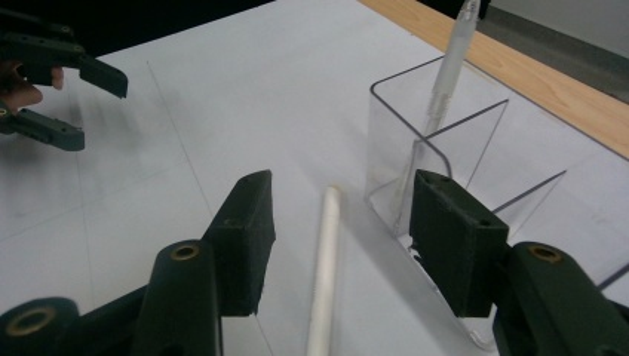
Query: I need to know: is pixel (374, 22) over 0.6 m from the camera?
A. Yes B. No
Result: B. No
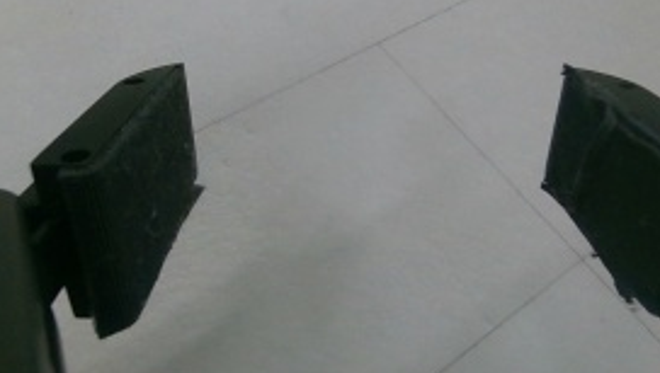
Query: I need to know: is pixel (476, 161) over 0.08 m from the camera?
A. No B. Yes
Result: B. Yes
